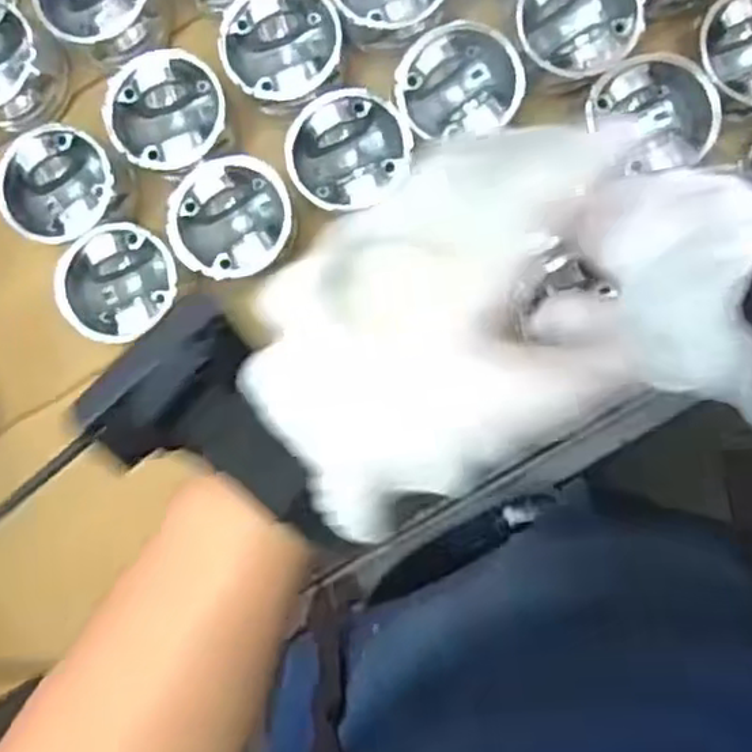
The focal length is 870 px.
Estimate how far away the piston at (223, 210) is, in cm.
69.6
